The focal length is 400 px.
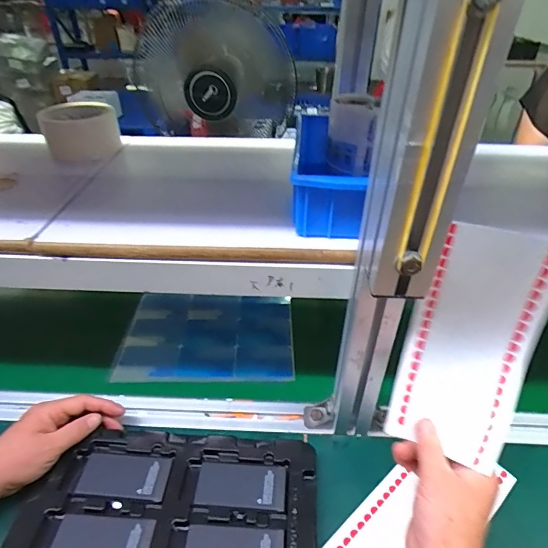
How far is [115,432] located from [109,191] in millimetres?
272

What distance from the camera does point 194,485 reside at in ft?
1.32

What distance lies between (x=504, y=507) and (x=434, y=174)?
373mm

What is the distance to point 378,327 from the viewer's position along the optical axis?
0.37m

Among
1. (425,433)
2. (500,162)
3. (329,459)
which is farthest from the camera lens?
(500,162)

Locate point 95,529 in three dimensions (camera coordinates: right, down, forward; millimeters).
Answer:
(-164, 235, 370)

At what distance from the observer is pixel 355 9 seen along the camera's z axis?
51.4 centimetres

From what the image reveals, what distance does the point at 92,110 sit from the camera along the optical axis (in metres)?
0.57

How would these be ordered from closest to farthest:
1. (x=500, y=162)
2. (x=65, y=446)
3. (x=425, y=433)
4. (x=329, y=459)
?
1. (x=425, y=433)
2. (x=65, y=446)
3. (x=329, y=459)
4. (x=500, y=162)

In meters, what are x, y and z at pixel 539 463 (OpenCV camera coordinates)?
(0.298, 0.212, 0.451)

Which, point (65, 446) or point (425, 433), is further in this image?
point (65, 446)

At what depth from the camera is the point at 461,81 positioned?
8.10 inches

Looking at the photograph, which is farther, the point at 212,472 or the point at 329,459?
the point at 329,459

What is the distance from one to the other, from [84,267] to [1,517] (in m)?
0.26

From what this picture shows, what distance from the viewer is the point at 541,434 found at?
0.48 m

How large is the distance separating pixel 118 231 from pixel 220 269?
112 mm

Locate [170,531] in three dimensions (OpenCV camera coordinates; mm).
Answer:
(-96, 238, 371)

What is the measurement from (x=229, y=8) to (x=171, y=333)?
0.87 metres

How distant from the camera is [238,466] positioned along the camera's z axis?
41.6 centimetres

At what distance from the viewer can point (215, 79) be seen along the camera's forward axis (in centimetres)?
98.1

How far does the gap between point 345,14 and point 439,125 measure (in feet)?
1.34

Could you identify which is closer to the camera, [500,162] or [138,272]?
[138,272]

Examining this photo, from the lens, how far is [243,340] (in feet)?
1.94
